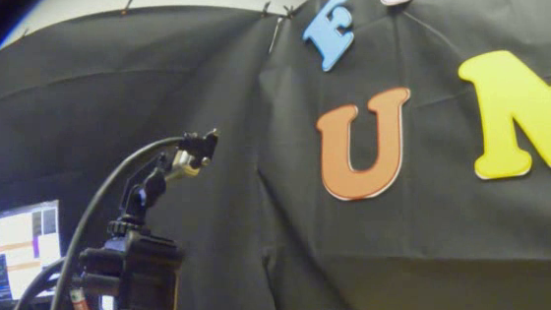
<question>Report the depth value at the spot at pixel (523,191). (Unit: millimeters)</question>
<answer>approximately 405mm</answer>
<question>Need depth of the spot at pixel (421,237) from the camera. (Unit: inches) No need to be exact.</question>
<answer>approximately 22in</answer>
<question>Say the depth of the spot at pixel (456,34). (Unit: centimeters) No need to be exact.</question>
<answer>approximately 60cm</answer>
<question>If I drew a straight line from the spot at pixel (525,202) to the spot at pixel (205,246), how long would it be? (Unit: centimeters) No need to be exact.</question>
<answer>approximately 87cm</answer>
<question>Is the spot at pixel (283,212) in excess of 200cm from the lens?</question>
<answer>no</answer>
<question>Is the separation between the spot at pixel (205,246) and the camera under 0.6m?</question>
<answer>no</answer>
